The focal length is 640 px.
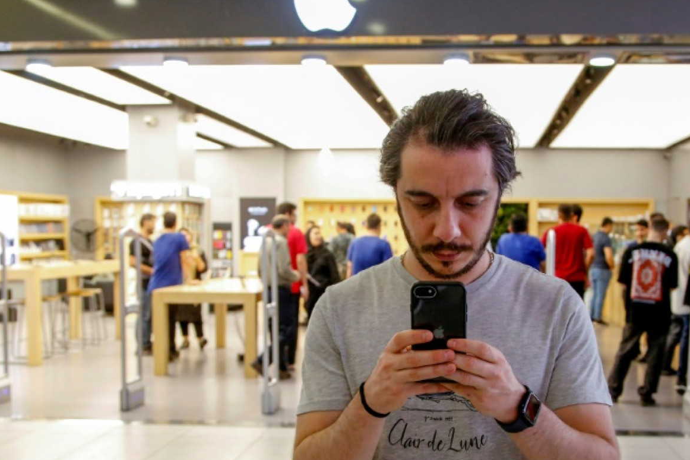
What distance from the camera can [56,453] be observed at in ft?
13.2

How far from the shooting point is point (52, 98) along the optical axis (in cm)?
954

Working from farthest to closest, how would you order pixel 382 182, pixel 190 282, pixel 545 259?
pixel 190 282 → pixel 545 259 → pixel 382 182

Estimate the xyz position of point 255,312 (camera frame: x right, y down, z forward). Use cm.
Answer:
(-87, 81, 631)

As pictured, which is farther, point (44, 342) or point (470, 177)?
point (44, 342)

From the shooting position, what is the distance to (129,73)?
760cm

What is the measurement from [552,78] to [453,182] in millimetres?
6747

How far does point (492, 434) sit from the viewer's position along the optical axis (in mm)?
1074

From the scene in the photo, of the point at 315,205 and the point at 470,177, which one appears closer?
the point at 470,177

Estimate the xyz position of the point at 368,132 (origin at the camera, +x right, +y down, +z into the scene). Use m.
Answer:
(0.43, -1.77, 11.65)

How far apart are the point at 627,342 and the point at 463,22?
9.28 ft

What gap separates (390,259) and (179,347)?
7272 mm

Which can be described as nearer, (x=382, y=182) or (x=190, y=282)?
(x=382, y=182)

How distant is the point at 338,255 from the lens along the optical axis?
9.06 m

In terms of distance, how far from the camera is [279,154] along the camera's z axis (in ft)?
45.1

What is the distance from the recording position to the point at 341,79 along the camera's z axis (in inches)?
297

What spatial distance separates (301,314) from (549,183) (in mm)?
5960

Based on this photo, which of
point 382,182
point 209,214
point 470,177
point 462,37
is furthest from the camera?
point 209,214

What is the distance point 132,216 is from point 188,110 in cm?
183

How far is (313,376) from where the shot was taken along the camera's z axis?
3.76ft

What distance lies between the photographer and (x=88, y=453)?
159 inches

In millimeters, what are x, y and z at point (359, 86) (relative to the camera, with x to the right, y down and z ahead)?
(180, -1761, 7903)

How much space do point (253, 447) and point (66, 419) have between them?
1589 mm
